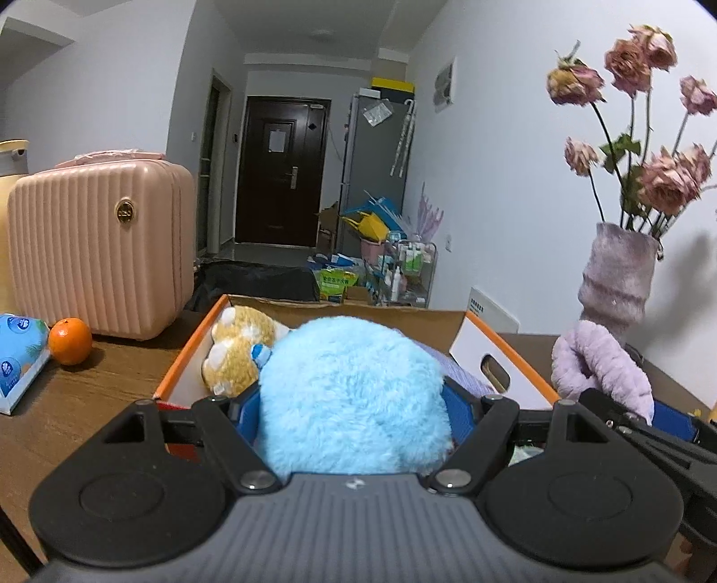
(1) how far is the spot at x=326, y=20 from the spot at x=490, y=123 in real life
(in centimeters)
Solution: 252.4 cm.
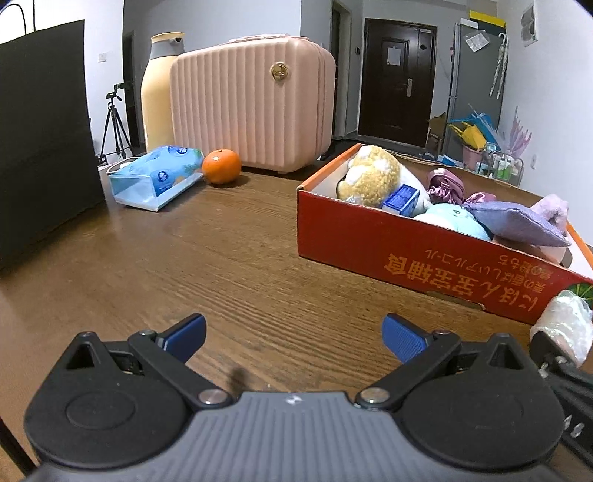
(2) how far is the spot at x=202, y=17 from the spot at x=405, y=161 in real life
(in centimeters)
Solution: 337.9 cm.
